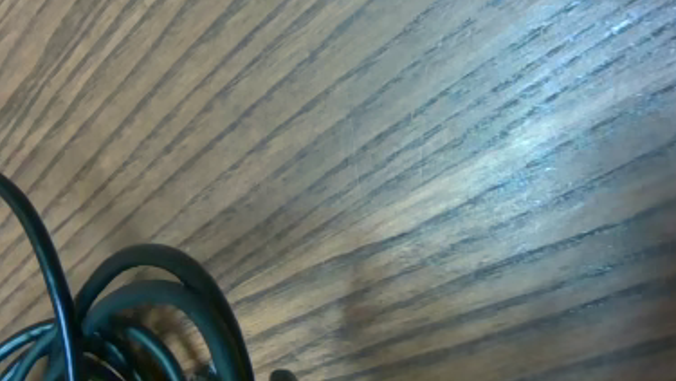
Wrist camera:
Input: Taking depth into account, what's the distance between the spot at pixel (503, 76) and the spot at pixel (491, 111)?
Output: 7 millimetres
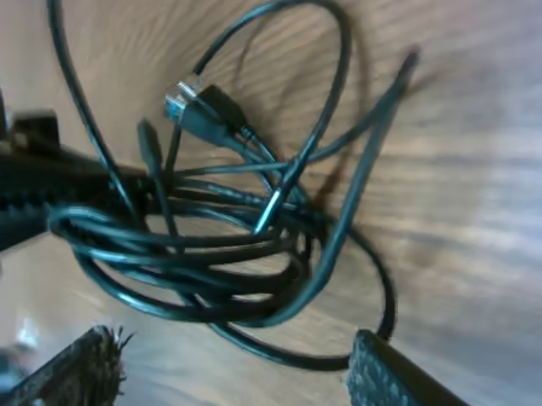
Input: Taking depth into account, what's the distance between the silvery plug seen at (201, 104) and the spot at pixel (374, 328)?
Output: 141 millimetres
